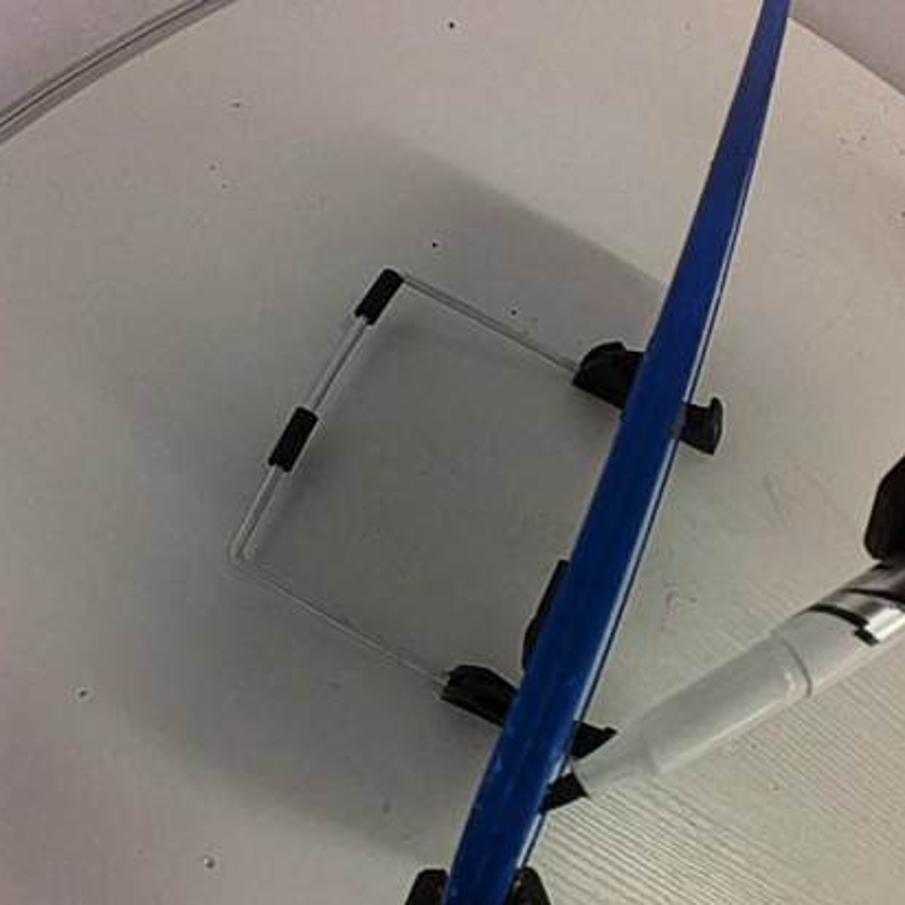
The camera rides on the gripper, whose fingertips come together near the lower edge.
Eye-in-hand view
Is the marker @ 747,693 positioned to the left or right of the gripper in this frame?
right
In the wrist-mounted camera's picture, how far above or below the tool's aim does the marker @ 747,693 appear, in centimetres? Just the number. Use signs: + is up.
+3
